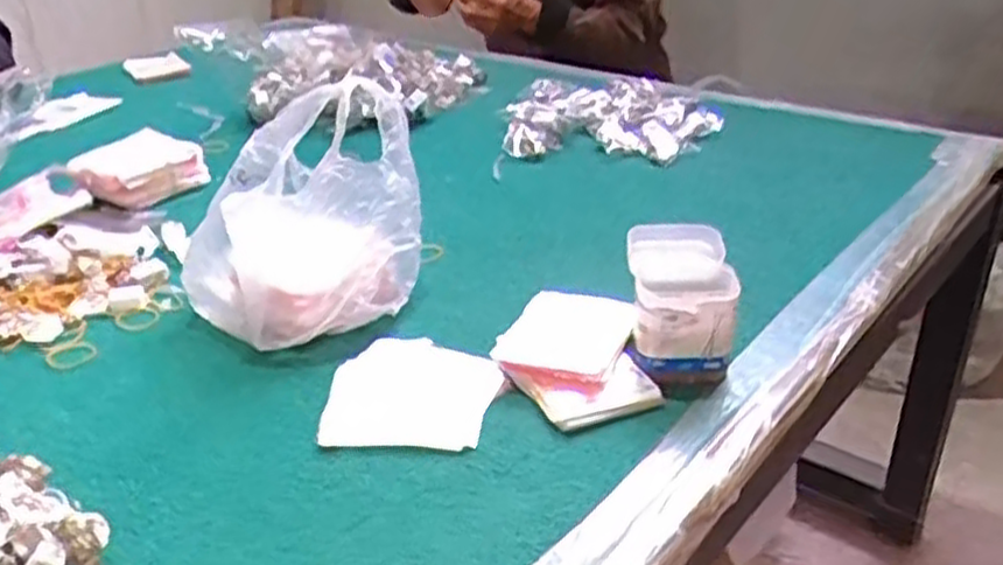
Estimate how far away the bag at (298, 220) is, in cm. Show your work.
Edge pixels: (304, 93), (304, 343)
True span ≈ 18.2 cm
Span in the image = 343 - 93 = 250 px
Focal length ≈ 880 px
Depth = focal length * true span / span in the image = 880 * 18.2 / 250 = 64.1 cm
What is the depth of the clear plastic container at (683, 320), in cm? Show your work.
Edge pixels: (680, 223), (688, 396)
True span ≈ 11.9 cm
Span in the image = sqrt((688 - 680)^2 + (396 - 223)^2) = 173 px
Depth = focal length * true span / span in the image = 880 * 11.9 / 173 = 60.5 cm
